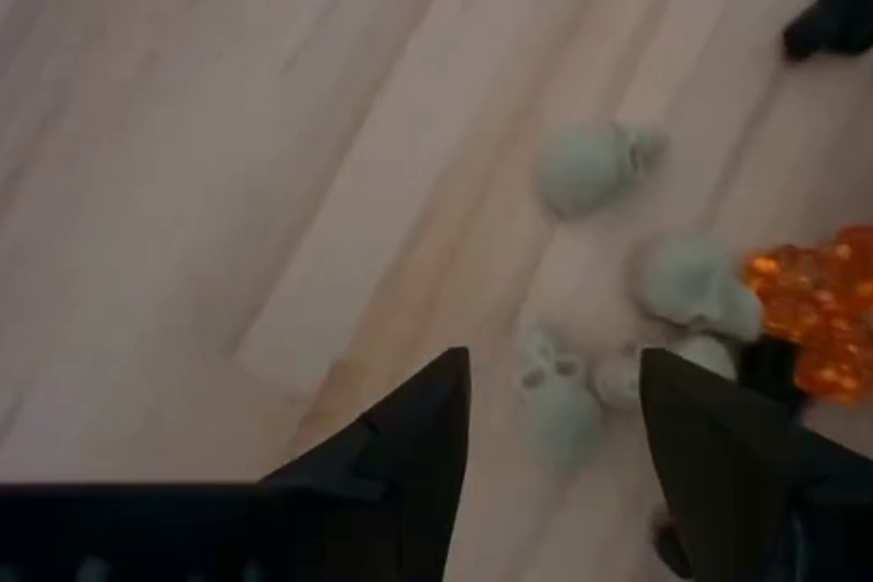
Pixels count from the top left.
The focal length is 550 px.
To land the fingertips on the cream-white ghost-like trinket at (596, 157), translate the gripper 0.8 centimeters to the right, 3.8 centimeters up and 3.9 centimeters forward.
